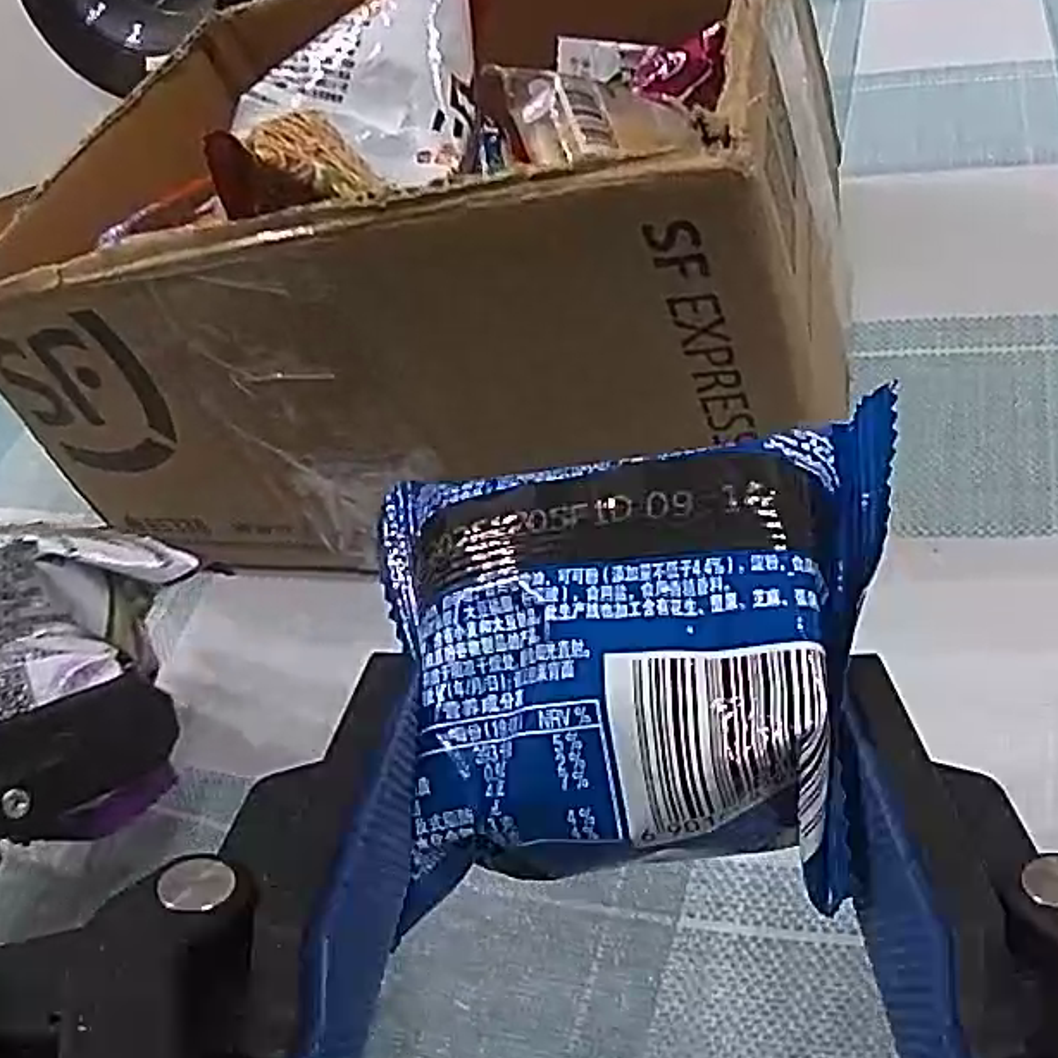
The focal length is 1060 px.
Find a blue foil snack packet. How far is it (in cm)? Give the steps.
Location: (626, 645)
Opposite edges: (415, 672), (847, 650)
Size in pixels = sqrt((847 - 415)^2 + (672 - 650)^2) = 433 px
Physical size: about 4.6 cm
Depth = focal length * physical size / size in pixels = 1060 * 4.6 / 433 = 11.3 cm
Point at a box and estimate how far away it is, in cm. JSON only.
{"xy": [233, 388], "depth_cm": 24.1}
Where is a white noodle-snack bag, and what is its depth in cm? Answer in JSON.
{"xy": [367, 107], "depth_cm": 24.1}
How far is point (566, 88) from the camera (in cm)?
24.2
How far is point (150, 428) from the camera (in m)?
0.259
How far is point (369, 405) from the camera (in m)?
0.235
